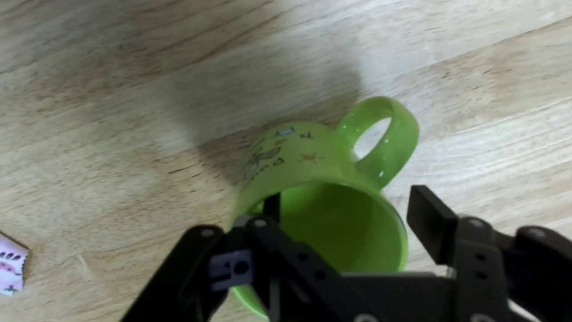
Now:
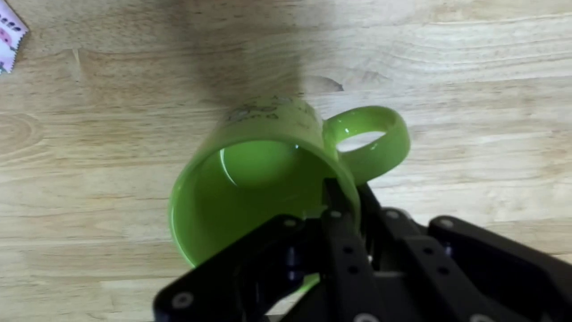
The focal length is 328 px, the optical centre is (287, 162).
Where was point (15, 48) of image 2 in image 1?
[20, 272]
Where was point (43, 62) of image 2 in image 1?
[50, 273]
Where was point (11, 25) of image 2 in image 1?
[10, 256]
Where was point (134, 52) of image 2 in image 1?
[138, 242]
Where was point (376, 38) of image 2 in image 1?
hidden
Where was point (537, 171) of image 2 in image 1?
out of view
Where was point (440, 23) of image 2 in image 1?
[461, 131]
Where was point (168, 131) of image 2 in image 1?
hidden
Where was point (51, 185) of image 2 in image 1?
out of view
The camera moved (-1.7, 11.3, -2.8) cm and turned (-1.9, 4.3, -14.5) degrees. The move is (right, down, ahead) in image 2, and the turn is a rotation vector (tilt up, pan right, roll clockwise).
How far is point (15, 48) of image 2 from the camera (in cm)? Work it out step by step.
Match in image 1: (20, 272)
Lens distortion: small
With the camera's turn undone = (20, 272) rotated by (1.9, -4.3, 14.5) degrees = (-41, 190)
Disparity in y = 190 − 48 = 142 px
Pixels from centre = 190 − 162 = 28 px
Depth = (focal length × move down − pixels from centre × move ahead) ÷ disparity = (328 × 11.3 − 28 × (-2.8)) ÷ 142 = (3706.4 − (-78.4)) ÷ 142 = 3784.8 ÷ 142 = 26.7 cm
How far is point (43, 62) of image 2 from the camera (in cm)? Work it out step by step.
Match in image 1: (50, 273)
Lens distortion: small
With the camera's turn undone = (50, 273) rotated by (1.9, -4.3, 14.5) degrees = (-8, 198)
Disparity in y = 198 − 62 = 136 px
Pixels from centre = 198 − 162 = 36 px
Depth = (focal length × move down − pixels from centre × move ahead) ÷ disparity = (328 × 11.3 − 36 × (-2.8)) ÷ 136 = (3706.4 − (-100.8)) ÷ 136 = 3807.2 ÷ 136 = 28.0 cm
